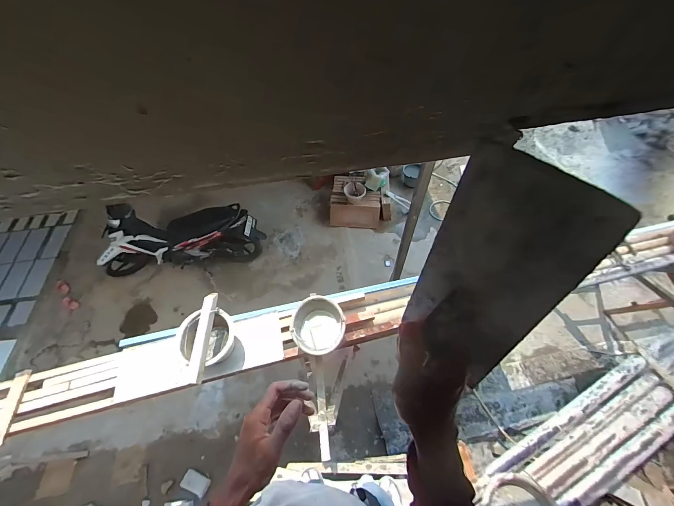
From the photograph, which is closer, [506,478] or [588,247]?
[588,247]

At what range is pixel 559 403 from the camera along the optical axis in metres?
2.232

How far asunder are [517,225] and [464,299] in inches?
3.81

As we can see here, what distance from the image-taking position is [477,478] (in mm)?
1155

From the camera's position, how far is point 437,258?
285mm

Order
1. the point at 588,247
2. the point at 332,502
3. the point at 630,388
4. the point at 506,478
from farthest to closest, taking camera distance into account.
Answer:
the point at 630,388 > the point at 506,478 > the point at 332,502 > the point at 588,247

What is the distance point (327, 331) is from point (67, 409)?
3.978 ft

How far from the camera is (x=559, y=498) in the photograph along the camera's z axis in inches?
43.95

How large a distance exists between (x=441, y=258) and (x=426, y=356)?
92mm

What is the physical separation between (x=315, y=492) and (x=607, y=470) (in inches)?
46.94

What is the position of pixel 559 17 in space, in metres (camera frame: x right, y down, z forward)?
(0.158, -0.167, 0.215)

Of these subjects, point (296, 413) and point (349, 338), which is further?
point (349, 338)

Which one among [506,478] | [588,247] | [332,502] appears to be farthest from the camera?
[506,478]

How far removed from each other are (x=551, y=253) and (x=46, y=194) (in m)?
0.369

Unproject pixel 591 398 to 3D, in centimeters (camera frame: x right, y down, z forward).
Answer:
(108.9, 62.3, 129.3)

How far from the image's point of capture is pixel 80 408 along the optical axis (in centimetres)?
135.0

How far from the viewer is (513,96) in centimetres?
24.0

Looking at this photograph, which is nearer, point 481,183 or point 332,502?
point 481,183

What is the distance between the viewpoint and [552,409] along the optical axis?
2.221 metres

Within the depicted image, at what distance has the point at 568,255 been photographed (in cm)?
18.8

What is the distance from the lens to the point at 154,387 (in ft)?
4.500

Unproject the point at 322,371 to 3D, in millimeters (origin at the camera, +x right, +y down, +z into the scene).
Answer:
(-71, 576, 1475)

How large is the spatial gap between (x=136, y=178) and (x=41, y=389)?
180.4cm
